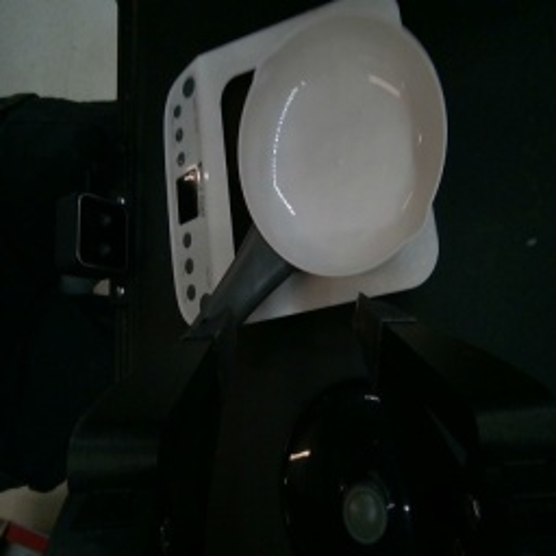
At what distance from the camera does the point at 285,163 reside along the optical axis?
0.721ft

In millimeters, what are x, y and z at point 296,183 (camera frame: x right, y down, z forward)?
(12, -46, 219)

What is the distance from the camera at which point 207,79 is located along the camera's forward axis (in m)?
0.252

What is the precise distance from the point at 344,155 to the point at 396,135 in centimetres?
3.2

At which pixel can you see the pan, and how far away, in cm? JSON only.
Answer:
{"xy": [342, 142], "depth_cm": 21.7}

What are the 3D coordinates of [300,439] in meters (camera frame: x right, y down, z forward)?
(0.016, 0.082, 0.233)

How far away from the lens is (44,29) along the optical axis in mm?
1318

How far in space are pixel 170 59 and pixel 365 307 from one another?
0.888 ft

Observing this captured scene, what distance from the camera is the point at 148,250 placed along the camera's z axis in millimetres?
283

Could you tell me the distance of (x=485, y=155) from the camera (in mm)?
237

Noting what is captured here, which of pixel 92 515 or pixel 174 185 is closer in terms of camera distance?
pixel 92 515

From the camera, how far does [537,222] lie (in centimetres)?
22.4

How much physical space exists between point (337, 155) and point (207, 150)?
0.309ft

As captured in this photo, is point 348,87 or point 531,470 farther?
point 348,87

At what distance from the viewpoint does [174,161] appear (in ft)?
0.860

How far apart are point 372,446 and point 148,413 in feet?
0.566

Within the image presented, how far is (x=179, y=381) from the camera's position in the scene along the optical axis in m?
0.088

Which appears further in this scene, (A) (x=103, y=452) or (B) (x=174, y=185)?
(B) (x=174, y=185)
